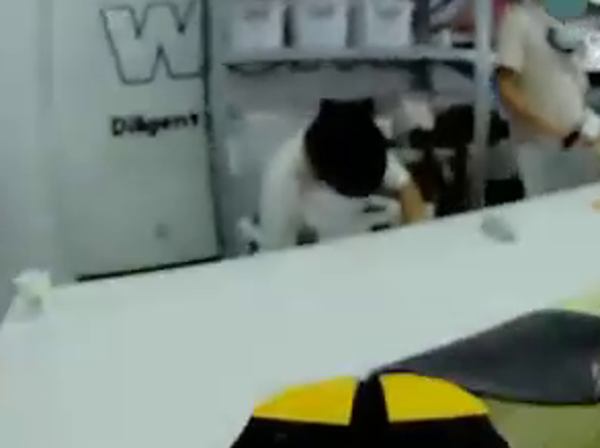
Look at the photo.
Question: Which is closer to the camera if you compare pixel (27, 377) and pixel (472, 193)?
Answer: pixel (27, 377)

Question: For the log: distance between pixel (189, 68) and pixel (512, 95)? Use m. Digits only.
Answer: 1.77

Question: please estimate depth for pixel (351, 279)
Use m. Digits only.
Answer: 0.89

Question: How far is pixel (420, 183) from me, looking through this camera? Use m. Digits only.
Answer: 2.38

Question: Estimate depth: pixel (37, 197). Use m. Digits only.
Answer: 2.19

